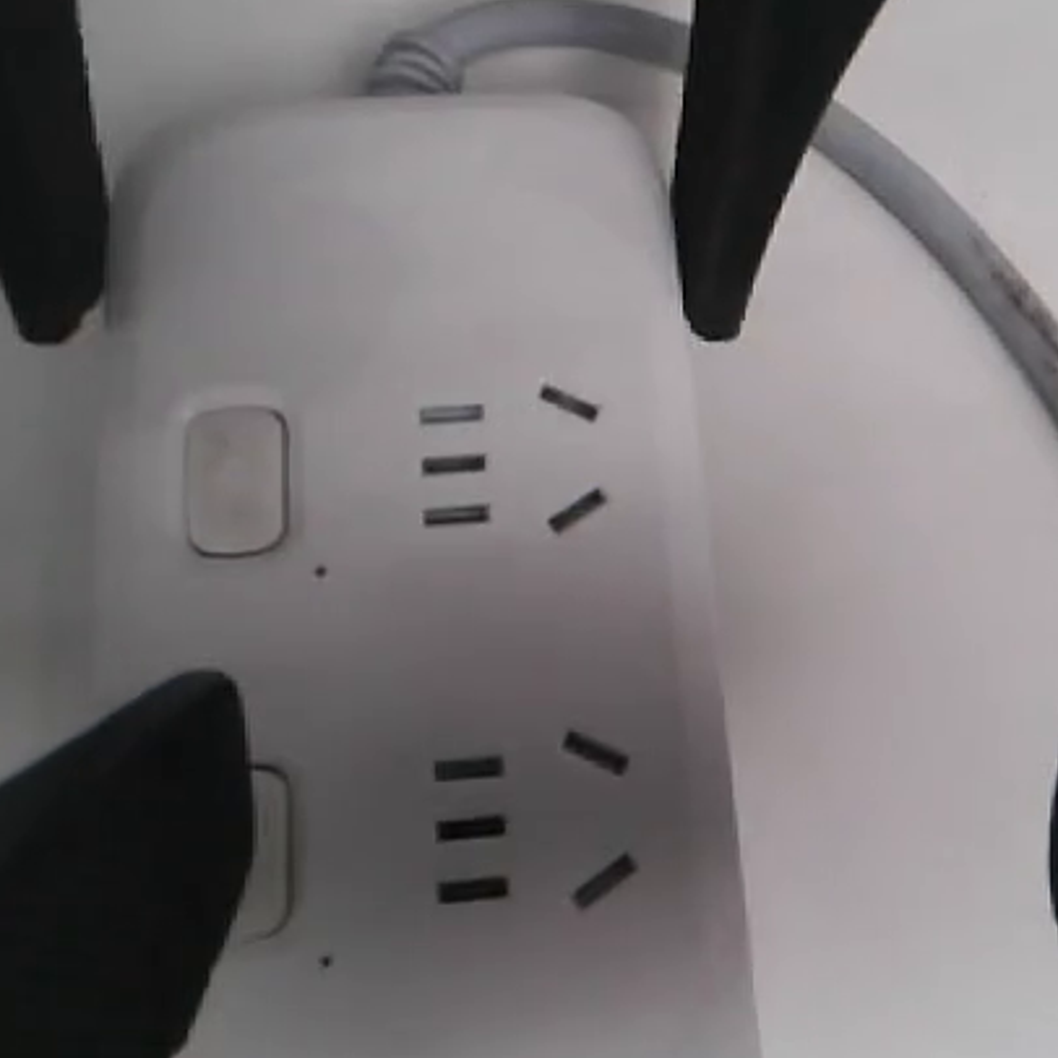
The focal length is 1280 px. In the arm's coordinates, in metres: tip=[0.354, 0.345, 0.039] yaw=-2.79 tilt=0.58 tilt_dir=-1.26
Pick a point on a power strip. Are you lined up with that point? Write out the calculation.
Power strip: at (400, 501)
Going straight down, the gripper lands at: (638, 824)
Gap right in the picture ≈ -0.030 m
Gap up in the picture ≈ 0.039 m
Picture right, in the arm's axes = (cos(yaw), sin(yaw)) = (cos(-2.79), sin(-2.79)) = (-0.939, -0.344)
Picture up, in the arm's axes = (-sin(yaw), cos(yaw)) = (0.344, -0.939)
Move = gap right × picture right + gap up × picture up = -0.030 × (-0.939, -0.344) + 0.039 × (0.344, -0.939) = (0.042, -0.026) m
New position = tip + move = (0.354, 0.345) + (0.042, -0.026) = (0.396, 0.319) m
Length of the move = √(0.042² + (-0.026)²) = 0.049 m
Lined up (within 0.02 m)? 0.049 ≥ 0.02, so no
